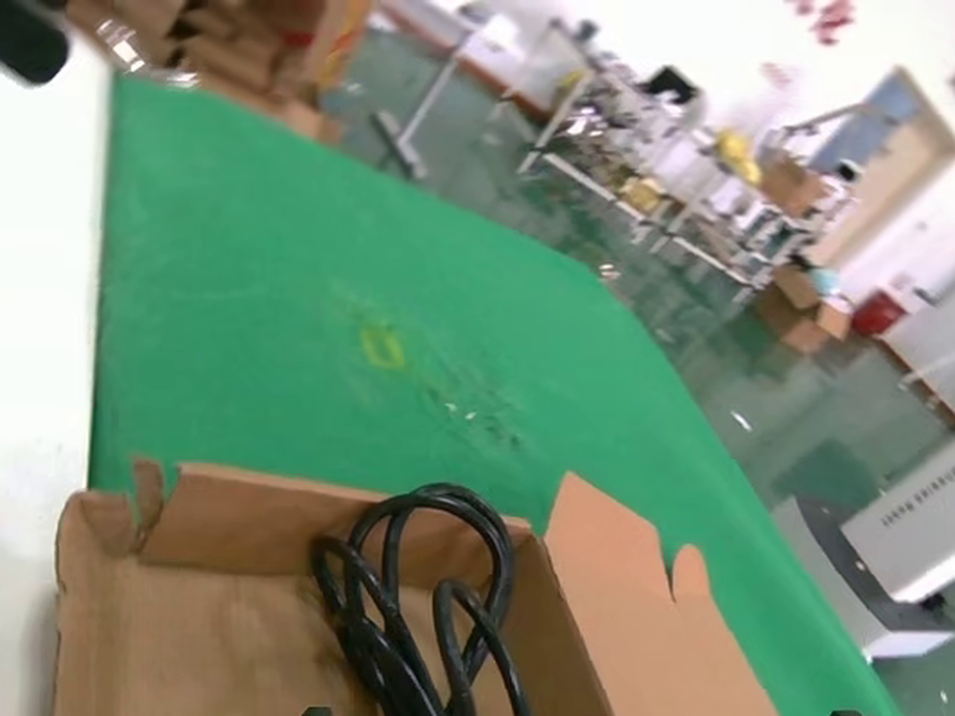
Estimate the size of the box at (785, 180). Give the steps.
True span ≈ 42.7 cm
Endpoints: (765, 164), (812, 203)
Span in the image = √((812 − 765)² + (203 − 164)²) = 61 px
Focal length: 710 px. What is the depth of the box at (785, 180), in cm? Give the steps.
Distance from the camera = focal length × true span ÷ span in the image = 710 × 42.7 ÷ 61 = 497.0 cm
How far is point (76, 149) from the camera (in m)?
0.45
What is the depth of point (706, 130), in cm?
462.0
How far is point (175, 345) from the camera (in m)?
0.38
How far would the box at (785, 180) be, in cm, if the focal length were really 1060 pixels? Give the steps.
Distance from the camera = focal length × true span ÷ span in the image = 1060 × 42.7 ÷ 61 = 742.0 cm
